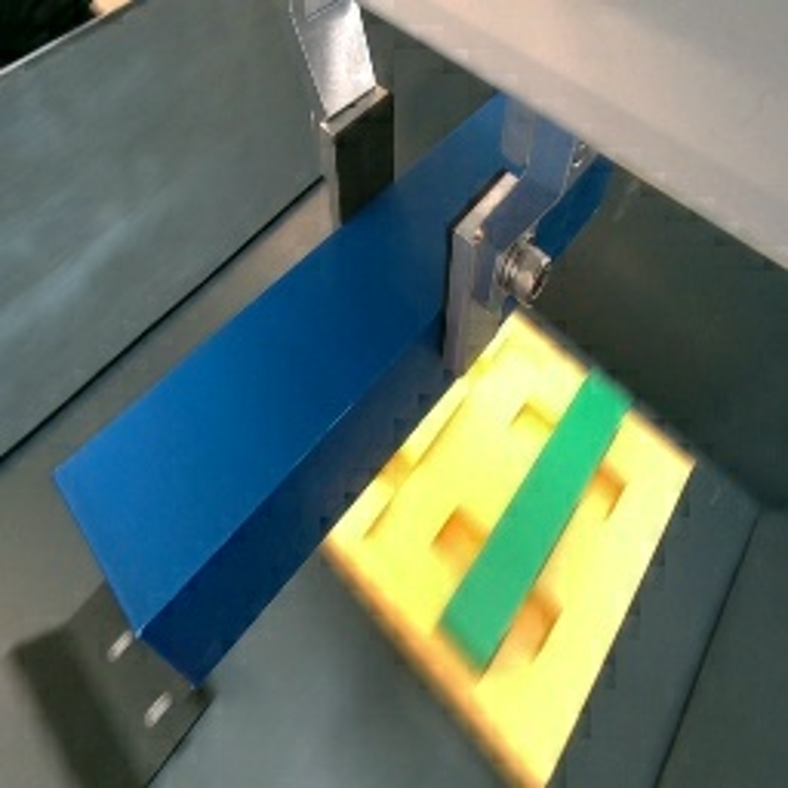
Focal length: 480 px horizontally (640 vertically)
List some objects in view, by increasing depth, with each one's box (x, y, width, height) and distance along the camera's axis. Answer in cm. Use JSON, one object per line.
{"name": "green strip block", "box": [440, 372, 191, 296], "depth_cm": 31.8}
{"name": "yellow puzzle board", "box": [326, 314, 367, 471], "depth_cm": 36.4}

